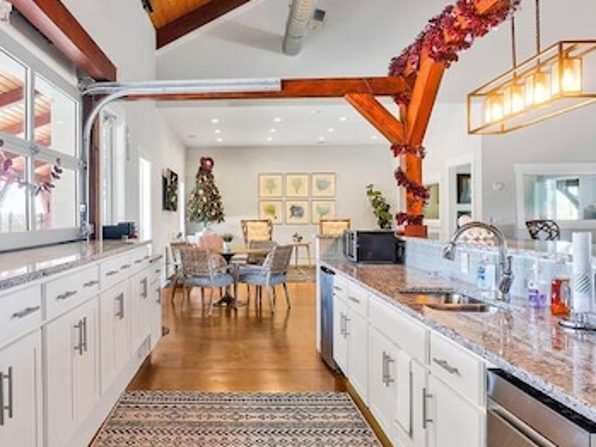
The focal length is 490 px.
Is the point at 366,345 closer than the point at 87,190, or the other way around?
the point at 366,345

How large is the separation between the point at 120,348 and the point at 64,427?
0.97 m

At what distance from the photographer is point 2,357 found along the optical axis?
4.60ft

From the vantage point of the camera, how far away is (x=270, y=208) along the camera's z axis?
11790 mm

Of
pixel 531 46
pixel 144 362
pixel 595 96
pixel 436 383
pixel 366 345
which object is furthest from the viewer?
pixel 531 46

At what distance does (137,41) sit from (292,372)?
4126 mm

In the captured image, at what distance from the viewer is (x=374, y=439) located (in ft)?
8.88

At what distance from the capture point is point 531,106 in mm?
4357

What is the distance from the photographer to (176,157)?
9981mm

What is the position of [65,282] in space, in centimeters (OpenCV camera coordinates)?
(-101, 26, 199)

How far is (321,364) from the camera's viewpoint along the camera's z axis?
400cm

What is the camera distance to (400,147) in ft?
17.7

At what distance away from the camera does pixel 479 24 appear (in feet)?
12.8

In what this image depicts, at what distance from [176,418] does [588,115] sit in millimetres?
7404

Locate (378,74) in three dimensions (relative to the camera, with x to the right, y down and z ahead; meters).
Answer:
(1.05, -2.09, 7.30)

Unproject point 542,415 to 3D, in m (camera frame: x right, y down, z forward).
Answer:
(0.54, 0.44, 1.23)

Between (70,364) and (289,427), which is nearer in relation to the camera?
(70,364)

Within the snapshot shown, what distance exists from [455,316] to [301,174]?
33.2ft

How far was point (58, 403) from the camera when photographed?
1851 mm

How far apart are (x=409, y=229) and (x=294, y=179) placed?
680 centimetres

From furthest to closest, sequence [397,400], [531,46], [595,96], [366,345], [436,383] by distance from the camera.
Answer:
[531,46] > [595,96] > [366,345] > [397,400] > [436,383]

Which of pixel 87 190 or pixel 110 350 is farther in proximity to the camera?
pixel 87 190

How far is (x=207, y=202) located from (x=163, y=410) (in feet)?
25.6
